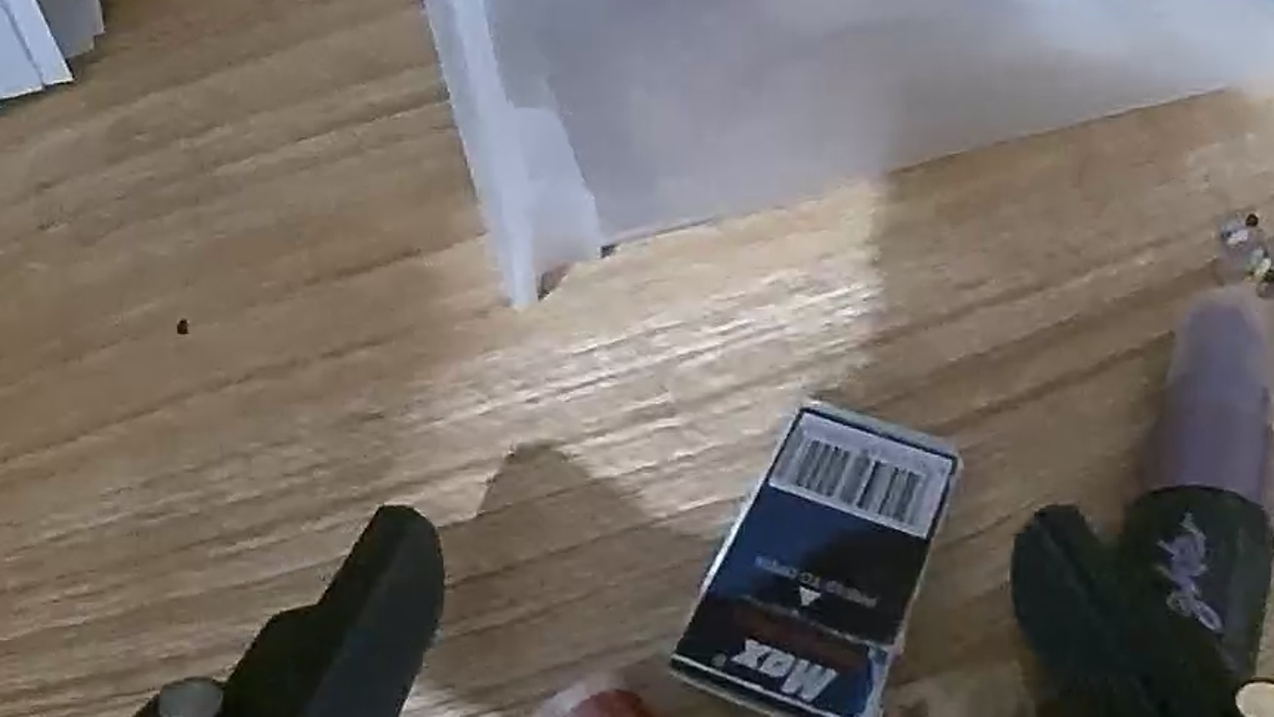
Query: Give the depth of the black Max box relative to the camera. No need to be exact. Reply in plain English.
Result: That's 11 centimeters.
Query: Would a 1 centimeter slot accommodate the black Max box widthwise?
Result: No.
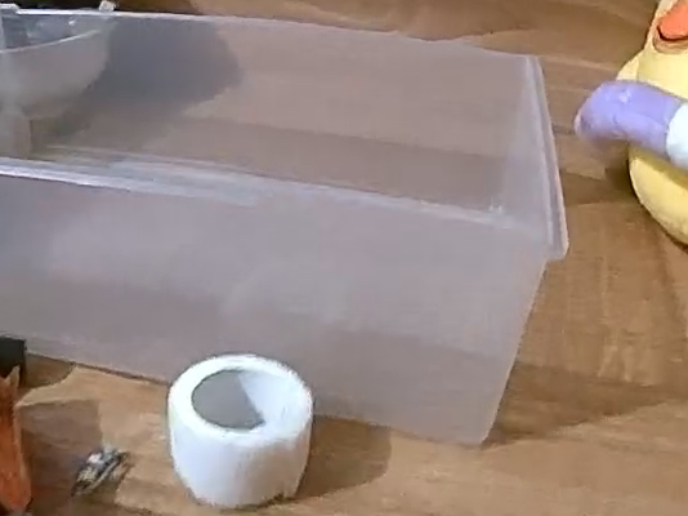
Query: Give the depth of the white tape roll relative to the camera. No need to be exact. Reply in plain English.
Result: That's 22 centimeters.
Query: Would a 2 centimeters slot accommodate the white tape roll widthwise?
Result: No.
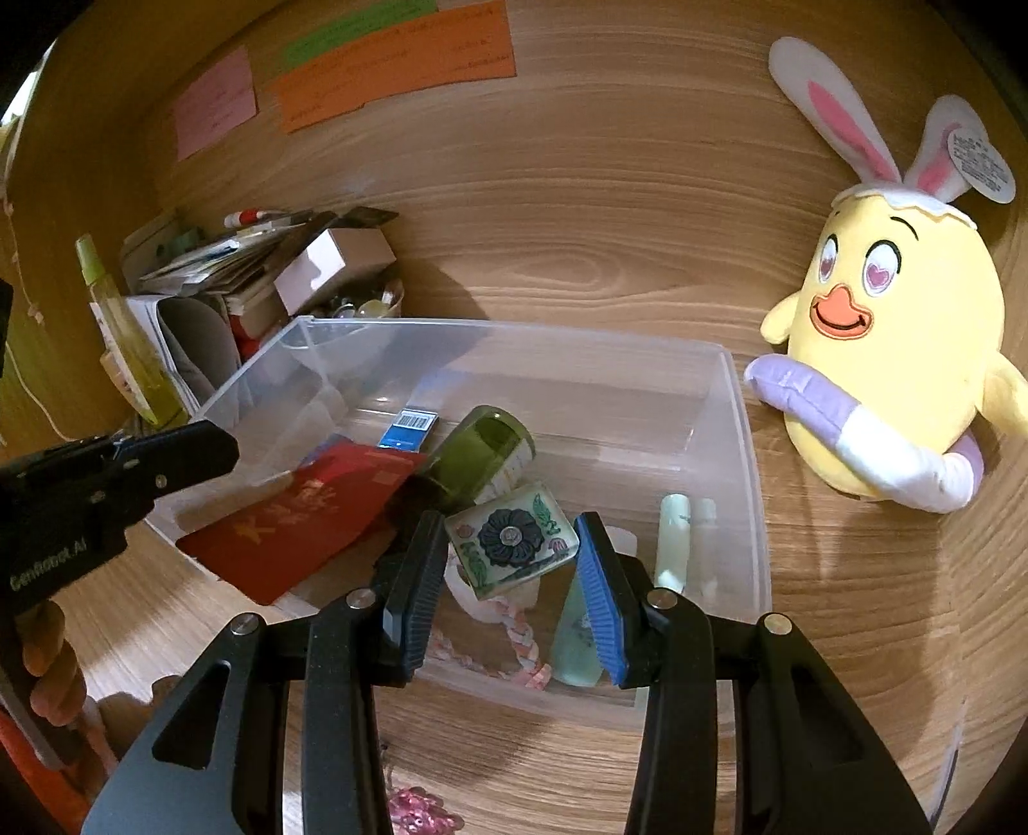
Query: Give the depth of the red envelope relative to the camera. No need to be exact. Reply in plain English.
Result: That's 12 centimeters.
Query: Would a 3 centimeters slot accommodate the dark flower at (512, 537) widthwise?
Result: Yes.
